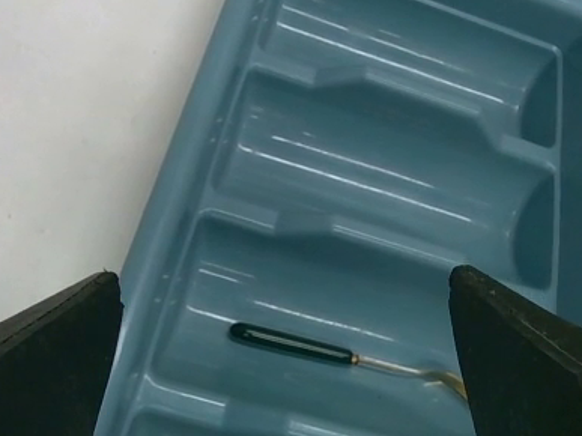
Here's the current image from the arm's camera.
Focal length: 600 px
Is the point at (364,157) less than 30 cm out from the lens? no
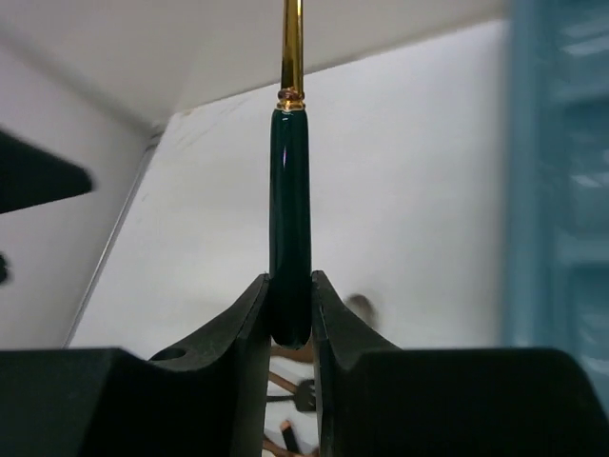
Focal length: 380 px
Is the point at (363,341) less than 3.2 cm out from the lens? no
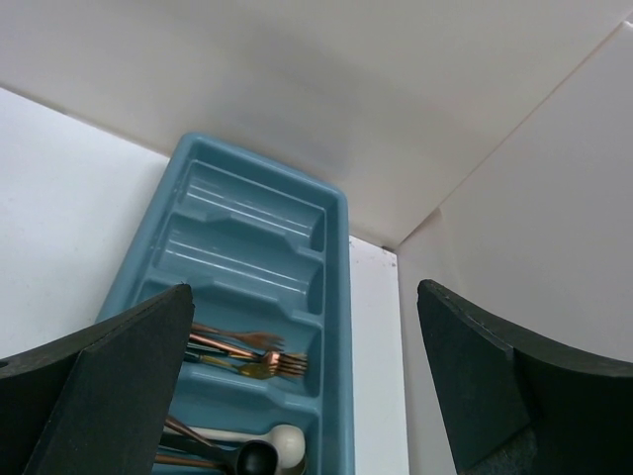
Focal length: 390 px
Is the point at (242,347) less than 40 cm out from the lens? no
